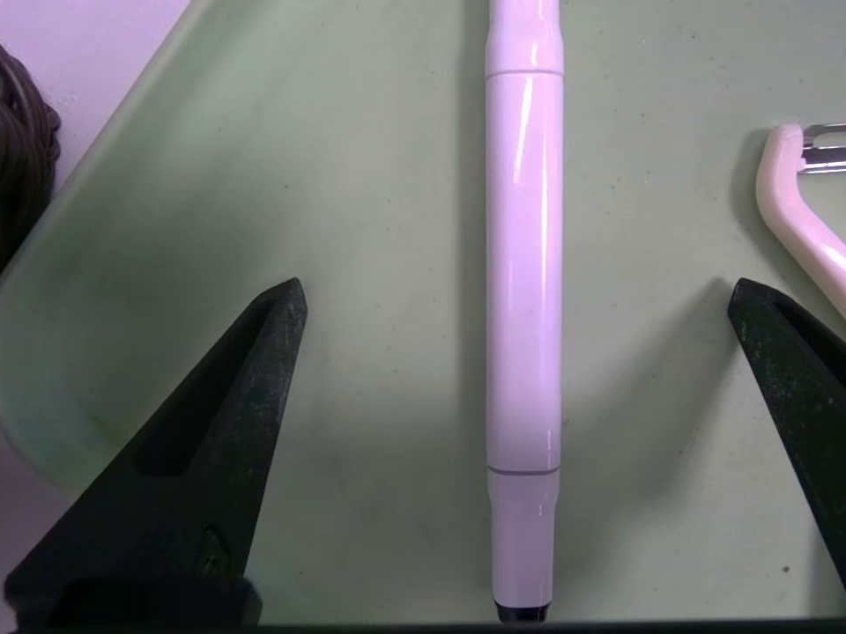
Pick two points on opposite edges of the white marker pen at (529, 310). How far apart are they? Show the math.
True span ≈ 1.5 cm
Opposite edges: (486, 310), (560, 310)
Apparent span = 560 − 486 = 74 px
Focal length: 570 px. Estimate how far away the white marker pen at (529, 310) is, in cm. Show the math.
Depth = focal length × true span / apparent span = 570 × 1.5 / 74 = 11.6 cm
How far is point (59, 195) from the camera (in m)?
0.121
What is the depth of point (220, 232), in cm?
13.0
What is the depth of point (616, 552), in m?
0.137
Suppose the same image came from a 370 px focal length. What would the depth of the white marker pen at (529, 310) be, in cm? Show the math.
Depth = focal length × true span / apparent span = 370 × 1.5 / 74 = 7.5 cm
